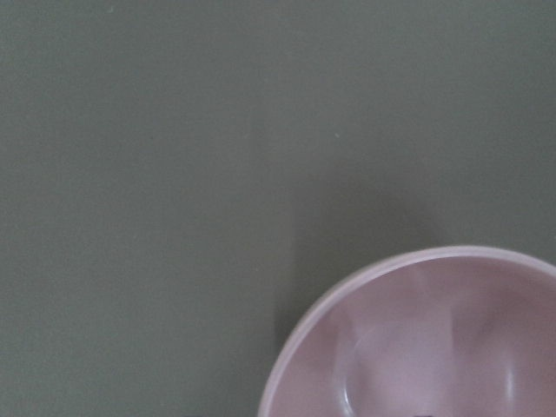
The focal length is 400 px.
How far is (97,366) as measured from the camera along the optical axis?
0.620 feet

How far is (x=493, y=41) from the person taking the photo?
0.190 m

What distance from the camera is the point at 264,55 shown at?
18.5 cm

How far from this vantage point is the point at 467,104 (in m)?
0.190

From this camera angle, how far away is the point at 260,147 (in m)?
0.187

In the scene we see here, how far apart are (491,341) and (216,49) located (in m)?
0.182

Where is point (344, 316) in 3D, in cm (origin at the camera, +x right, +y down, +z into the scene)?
(3.0, 4.8, 18.3)

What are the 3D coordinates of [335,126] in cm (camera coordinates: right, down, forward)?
(2.7, -3.9, 18.8)

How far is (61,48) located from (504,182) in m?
0.215

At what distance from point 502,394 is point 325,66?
17.1cm

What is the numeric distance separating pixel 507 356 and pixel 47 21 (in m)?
0.258

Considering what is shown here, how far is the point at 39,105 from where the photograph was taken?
183 millimetres

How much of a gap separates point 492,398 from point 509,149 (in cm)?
11.6

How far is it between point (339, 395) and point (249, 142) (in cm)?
12.3

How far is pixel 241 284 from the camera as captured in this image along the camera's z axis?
189mm

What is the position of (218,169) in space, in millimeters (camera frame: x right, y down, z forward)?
(-28, -19, 187)

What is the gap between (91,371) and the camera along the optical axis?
18.9 cm

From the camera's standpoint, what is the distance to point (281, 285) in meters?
0.190
